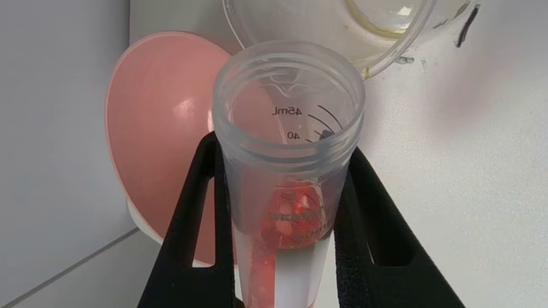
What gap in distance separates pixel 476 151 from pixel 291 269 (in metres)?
0.159

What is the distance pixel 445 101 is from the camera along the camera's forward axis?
0.763 feet

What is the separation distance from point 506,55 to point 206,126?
197 millimetres

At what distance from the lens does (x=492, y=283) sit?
0.253 meters

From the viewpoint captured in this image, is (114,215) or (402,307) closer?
(402,307)

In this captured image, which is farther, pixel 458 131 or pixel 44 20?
pixel 44 20

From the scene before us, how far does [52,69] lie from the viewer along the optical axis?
292 mm

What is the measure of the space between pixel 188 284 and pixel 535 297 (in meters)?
0.243

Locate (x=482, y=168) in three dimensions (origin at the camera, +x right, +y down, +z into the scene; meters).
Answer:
(0.116, 0.008, 0.234)

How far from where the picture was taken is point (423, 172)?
0.830 feet

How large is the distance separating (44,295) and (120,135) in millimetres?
198

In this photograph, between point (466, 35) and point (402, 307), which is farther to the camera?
point (466, 35)

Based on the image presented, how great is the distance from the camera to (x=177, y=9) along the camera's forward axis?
12.04 inches

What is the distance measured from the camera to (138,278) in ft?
1.575

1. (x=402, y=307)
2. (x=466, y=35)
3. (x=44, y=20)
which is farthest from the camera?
(x=44, y=20)

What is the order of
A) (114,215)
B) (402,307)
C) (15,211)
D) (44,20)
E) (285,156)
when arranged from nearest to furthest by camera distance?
(402,307)
(285,156)
(44,20)
(15,211)
(114,215)

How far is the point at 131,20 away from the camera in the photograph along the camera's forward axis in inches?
13.11

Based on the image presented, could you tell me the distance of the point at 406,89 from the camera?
0.241 metres

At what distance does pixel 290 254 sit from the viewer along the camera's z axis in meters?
0.115

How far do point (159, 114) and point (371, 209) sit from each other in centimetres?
22.9

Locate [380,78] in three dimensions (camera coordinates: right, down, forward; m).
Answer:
(0.063, -0.045, 0.248)

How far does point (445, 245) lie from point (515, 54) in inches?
4.73

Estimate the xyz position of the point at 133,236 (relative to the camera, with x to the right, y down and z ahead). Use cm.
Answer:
(-15.9, 9.3, 44.6)
